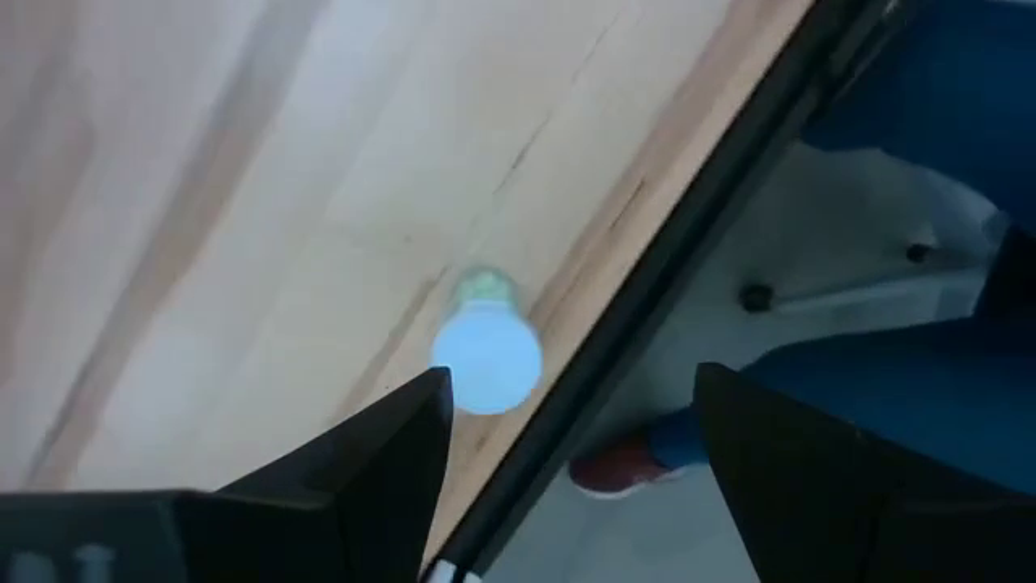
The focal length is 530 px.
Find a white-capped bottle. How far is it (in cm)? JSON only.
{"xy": [484, 348], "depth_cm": 12.4}
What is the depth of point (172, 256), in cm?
17.5
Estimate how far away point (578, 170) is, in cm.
17.7
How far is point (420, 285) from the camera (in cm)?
18.3
